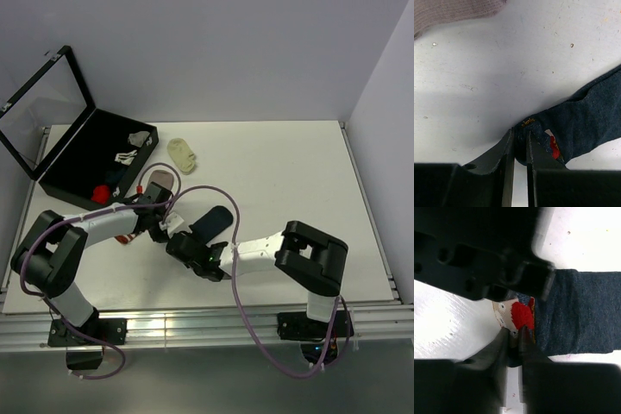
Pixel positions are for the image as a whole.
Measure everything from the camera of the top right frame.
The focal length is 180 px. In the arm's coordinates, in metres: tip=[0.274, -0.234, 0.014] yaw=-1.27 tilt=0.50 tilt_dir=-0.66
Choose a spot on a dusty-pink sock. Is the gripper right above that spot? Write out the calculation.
Dusty-pink sock: at (428, 18)
Spot straight below the gripper: (521, 133)
Gap right in the image ~ -0.046 m
Gap up in the image ~ 0.089 m
Image right, in the arm's axes = (cos(yaw), sin(yaw)) = (cos(-1.27), sin(-1.27)) = (0.296, -0.955)
Image up, in the arm's axes = (-sin(yaw), cos(yaw)) = (0.955, 0.296)
Move = gap right * image right + gap up * image up = -0.046 * (0.296, -0.955) + 0.089 * (0.955, 0.296) = (0.071, 0.070) m
New position = tip + move = (0.274, -0.234) + (0.071, 0.070) = (0.345, -0.164) m
Distance to move = sqrt(0.071**2 + 0.070**2) = 0.100 m
Lined up (within 0.02 m)? 0.100 >= 0.02, so no
